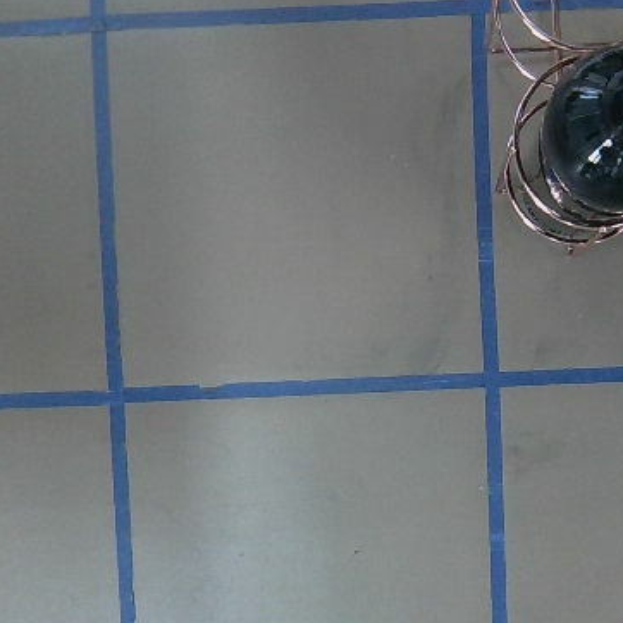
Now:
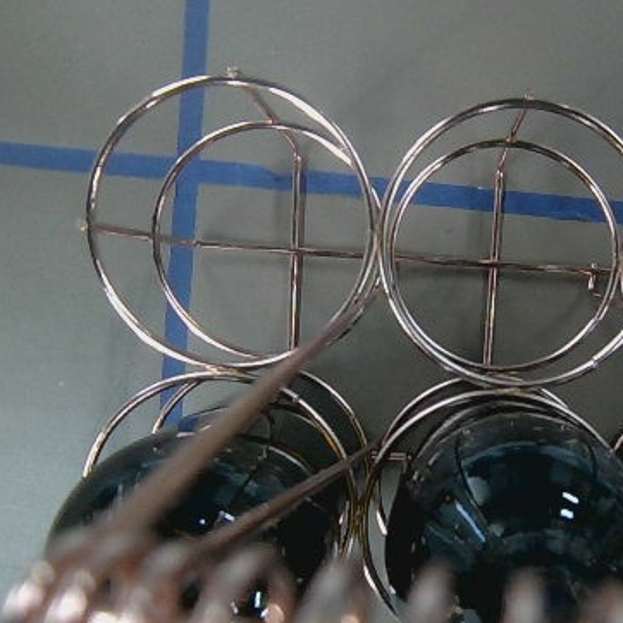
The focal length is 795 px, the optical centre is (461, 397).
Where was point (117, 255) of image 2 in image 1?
[435, 71]
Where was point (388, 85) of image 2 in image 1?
out of view
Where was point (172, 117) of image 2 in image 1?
out of view
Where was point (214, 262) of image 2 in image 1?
[502, 66]
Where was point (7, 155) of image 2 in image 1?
[354, 13]
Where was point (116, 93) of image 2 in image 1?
out of view
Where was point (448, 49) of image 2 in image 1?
out of view
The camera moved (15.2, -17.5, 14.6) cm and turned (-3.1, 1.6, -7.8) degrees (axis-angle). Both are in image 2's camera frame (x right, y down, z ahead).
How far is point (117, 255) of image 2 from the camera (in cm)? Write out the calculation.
In image 1: (435, 71)
Lens distortion: small
With the camera's turn undone = (435, 71) rotated by (3.1, -1.6, 7.8) degrees = (461, 17)
Disparity in x = 461 − 117 = 344 px
Pixels from centre = 461 − 461 = 0 px
Depth = (focal length × move right − pixels from centre × move ahead) / disparity = (795 × 15.2 − 0 × 14.6) / 344 = (12084 − 0) / 344 = 12084 / 344 = 35.1 cm
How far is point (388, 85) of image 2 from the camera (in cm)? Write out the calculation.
In image 1: out of view, so can't triangulate
Estimated depth ≈ 34.5 cm
